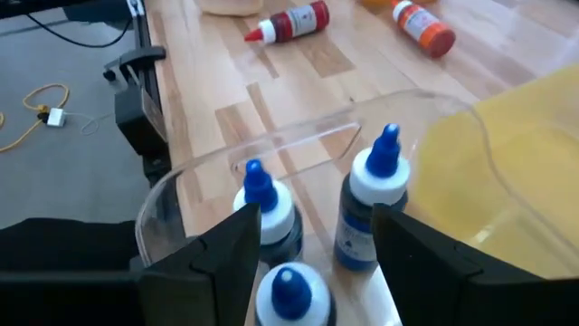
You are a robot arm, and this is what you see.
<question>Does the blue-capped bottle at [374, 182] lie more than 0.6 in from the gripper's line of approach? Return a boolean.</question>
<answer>true</answer>
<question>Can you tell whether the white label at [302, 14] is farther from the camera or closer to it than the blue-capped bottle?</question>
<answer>farther</answer>
